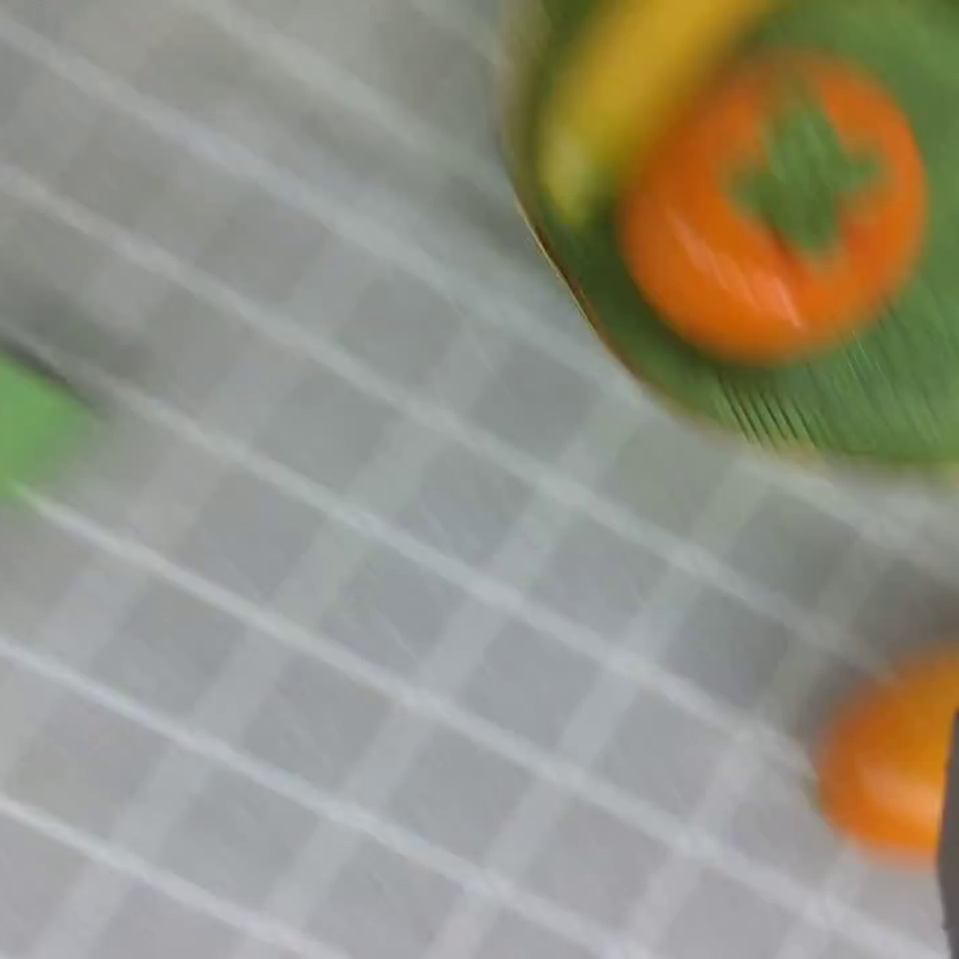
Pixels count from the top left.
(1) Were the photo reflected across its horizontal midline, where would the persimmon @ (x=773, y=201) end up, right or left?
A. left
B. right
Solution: B
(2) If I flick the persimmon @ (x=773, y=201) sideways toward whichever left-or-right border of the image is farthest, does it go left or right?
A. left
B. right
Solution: A
